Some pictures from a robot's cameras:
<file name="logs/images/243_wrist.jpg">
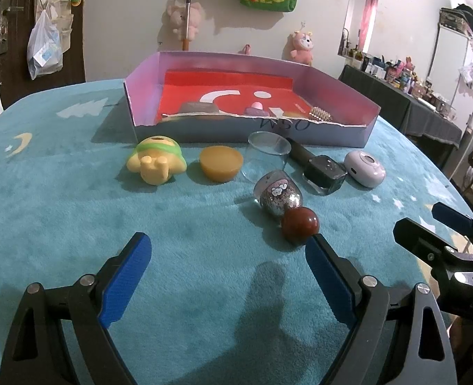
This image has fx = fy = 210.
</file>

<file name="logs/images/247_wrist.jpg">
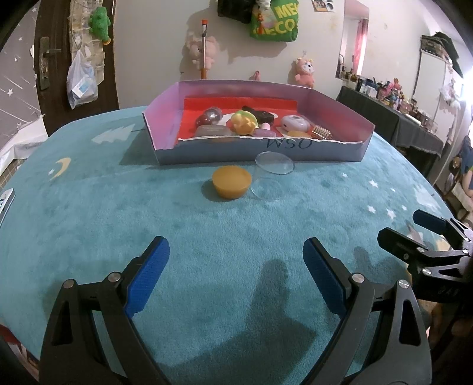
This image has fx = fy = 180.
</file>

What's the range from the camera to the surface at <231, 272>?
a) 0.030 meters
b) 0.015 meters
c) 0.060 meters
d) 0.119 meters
d
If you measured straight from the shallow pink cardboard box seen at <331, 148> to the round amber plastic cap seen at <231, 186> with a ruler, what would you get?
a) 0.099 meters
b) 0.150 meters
b
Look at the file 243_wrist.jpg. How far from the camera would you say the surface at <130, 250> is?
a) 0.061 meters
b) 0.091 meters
b
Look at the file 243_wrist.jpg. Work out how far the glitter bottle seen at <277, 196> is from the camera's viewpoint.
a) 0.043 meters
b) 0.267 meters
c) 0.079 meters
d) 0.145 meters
d
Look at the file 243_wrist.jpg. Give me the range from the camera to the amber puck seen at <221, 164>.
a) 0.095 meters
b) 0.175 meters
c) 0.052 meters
b
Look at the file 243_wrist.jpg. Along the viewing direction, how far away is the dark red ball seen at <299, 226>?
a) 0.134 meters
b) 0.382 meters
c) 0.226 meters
a
